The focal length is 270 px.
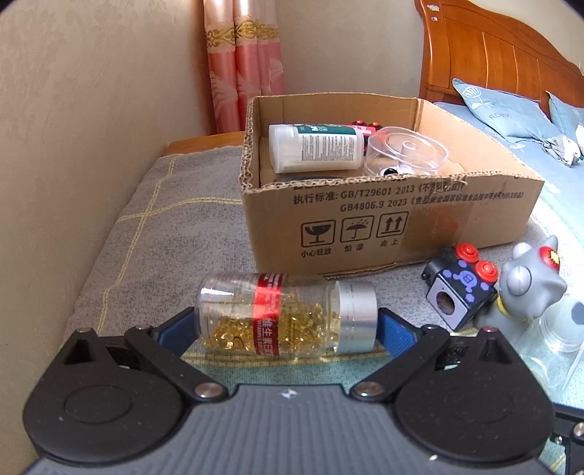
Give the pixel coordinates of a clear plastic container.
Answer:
(405, 154)

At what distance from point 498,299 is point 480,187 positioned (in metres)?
0.08

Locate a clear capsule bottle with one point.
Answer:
(285,316)

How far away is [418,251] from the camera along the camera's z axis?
0.604 ft

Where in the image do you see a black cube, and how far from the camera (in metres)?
[460, 292], 0.142 metres

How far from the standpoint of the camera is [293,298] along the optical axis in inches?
5.00

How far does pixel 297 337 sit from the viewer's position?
0.12 metres

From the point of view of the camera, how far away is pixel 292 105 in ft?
1.07

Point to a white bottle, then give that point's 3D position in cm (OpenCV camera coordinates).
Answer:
(314, 148), at (2.2, -8.4, 22.7)

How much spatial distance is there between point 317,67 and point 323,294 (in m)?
1.32

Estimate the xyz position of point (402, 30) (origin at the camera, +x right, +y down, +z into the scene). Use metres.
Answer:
(0.560, -1.064, 0.947)

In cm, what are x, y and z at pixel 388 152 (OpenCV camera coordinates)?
(9.1, -8.5, 22.8)

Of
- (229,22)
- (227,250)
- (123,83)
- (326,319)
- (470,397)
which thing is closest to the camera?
(470,397)

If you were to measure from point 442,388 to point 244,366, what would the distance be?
121 mm

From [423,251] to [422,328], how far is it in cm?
10.3

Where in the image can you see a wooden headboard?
[493,55]

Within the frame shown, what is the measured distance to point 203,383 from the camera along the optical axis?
0.06m

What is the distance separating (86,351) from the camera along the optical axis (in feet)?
0.24

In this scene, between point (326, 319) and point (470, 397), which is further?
point (326, 319)

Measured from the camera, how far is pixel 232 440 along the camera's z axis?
4.2cm

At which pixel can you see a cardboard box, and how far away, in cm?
[365,219], 15.5 cm

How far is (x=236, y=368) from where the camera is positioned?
0.15 m

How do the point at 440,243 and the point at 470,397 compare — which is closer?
the point at 470,397
